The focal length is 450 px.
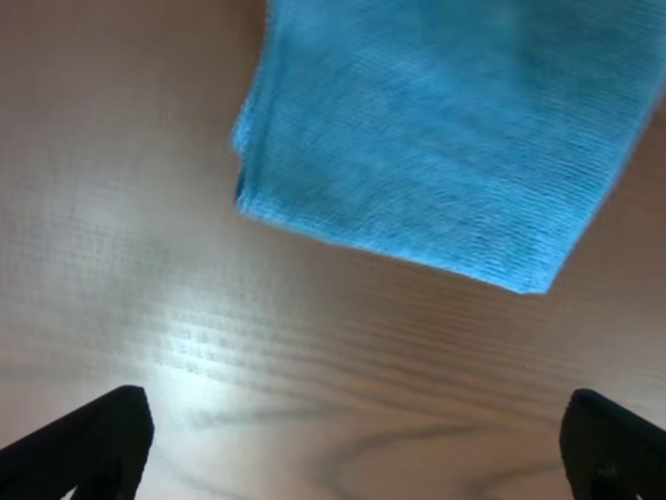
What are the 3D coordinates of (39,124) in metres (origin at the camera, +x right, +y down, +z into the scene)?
(-0.111, -0.048, 0.175)

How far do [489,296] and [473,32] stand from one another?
0.396 ft

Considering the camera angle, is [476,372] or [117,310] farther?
[476,372]

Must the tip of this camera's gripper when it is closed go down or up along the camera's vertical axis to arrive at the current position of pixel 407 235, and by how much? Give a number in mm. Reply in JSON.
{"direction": "up", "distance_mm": 40}

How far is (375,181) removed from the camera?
16.8 cm

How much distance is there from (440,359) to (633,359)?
0.12 meters

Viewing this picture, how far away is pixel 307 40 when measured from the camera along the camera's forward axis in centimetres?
15.7

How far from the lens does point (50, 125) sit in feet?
0.57

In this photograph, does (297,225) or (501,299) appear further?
(501,299)

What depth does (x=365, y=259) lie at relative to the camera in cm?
20.7

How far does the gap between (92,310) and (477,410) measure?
0.20 m

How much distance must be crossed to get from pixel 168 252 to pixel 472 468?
0.21 meters

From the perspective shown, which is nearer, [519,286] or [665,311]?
[519,286]

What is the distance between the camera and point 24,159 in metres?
0.18

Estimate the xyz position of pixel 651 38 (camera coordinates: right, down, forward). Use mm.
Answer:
(119, -79, 161)

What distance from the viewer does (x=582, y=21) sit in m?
0.16

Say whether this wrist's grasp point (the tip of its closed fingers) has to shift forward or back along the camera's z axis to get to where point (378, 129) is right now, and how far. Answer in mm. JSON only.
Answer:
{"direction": "forward", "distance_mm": 70}

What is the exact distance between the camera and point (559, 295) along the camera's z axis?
8.85 inches

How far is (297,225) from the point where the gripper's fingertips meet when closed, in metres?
0.08

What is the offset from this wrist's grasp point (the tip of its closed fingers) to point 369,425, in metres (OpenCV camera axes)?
(0.017, 0.060, 0.145)

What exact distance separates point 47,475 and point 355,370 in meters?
0.17

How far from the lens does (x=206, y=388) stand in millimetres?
223

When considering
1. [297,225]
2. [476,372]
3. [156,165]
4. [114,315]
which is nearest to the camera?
[297,225]

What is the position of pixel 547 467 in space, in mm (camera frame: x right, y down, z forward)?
(130, 132, 266)

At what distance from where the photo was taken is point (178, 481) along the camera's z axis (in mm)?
241

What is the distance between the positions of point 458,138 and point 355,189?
4.5 centimetres

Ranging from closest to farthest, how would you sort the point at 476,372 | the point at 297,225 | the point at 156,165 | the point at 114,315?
the point at 297,225 < the point at 156,165 < the point at 114,315 < the point at 476,372
